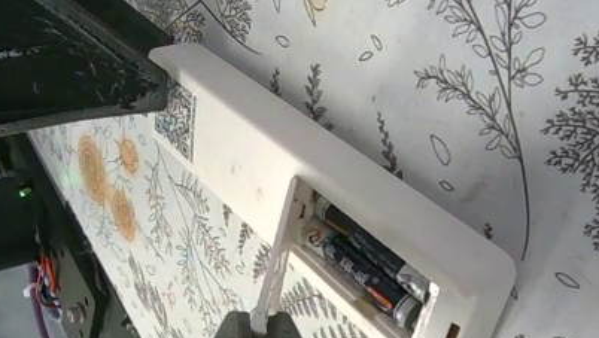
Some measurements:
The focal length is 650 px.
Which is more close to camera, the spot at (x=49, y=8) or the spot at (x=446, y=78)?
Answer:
the spot at (x=446, y=78)
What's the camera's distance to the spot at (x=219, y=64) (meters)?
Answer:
0.219 meters
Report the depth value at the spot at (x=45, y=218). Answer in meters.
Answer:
0.419 meters
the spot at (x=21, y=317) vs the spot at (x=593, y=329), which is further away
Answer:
the spot at (x=21, y=317)
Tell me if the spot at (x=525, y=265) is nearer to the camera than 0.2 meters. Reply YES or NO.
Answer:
YES
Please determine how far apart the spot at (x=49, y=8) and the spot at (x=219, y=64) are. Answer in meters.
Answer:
0.055 meters
